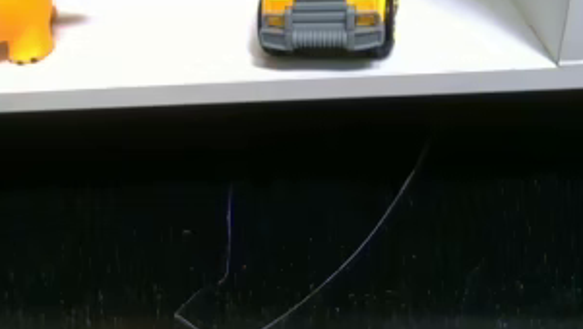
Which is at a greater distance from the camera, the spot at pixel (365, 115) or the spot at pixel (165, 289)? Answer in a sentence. I think the spot at pixel (365, 115).
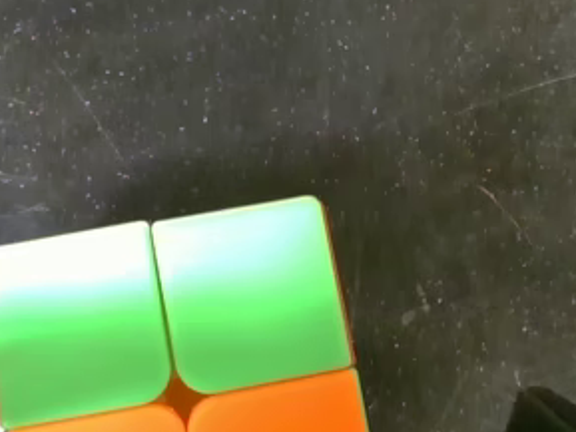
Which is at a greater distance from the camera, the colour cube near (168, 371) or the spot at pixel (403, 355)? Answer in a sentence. I think the spot at pixel (403, 355).
